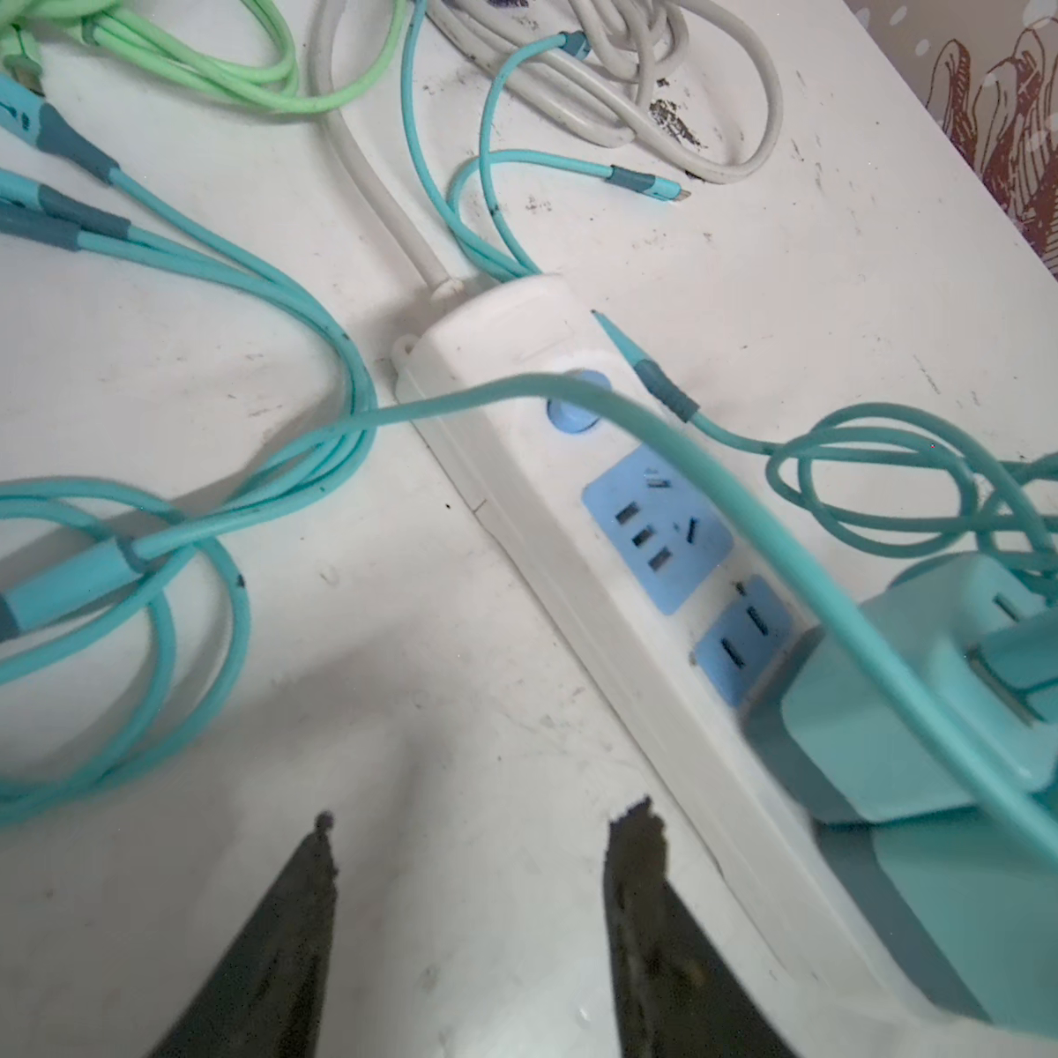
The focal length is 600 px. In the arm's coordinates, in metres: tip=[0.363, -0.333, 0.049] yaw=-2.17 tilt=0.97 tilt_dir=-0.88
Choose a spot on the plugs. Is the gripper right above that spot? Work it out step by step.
Plugs: pixel (840, 740)
Spot straight below the gripper: (395, 852)
Offset right in the picture ≈ 0.070 m
Offset up in the picture ≈ 0.018 m
Picture right, in the arm's axes = (cos(yaw), sin(yaw)) = (cos(-2.17), sin(-2.17)) = (-0.564, -0.826)
Picture up, in the arm's axes = (-sin(yaw), cos(yaw)) = (0.826, -0.564)
Move = offset right × picture right + offset up × picture up = 0.070 × (-0.564, -0.826) + 0.018 × (0.826, -0.564) = (-0.025, -0.068) m
Goal = tip + move = (0.363, -0.333) + (-0.025, -0.068) = (0.338, -0.401) m
Distance to move = √((-0.025)² + (-0.068)²) = 0.072 m
Lined up (within 0.02 m)? 0.072 ≥ 0.02, so no
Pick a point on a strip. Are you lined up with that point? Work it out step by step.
Strip: pixel (538, 438)
Spot straight below the gripper: (395, 852)
Offset right in the picture ≈ 0.022 m
Offset up in the picture ≈ 0.082 m
Picture right, in the arm's axes = (cos(yaw), sin(yaw)) = (cos(-2.17), sin(-2.17)) = (-0.564, -0.826)
Picture up, in the arm's axes = (-sin(yaw), cos(yaw)) = (0.826, -0.564)
Move = offset right × picture right + offset up × picture up = 0.022 × (-0.564, -0.826) + 0.082 × (0.826, -0.564) = (0.055, -0.064) m
Goal = tip + move = (0.363, -0.333) + (0.055, -0.064) = (0.418, -0.397) m
Distance to move = √(0.055² + (-0.064)²) = 0.084 m
Lined up (within 0.02 m)? 0.084 ≥ 0.02, so no
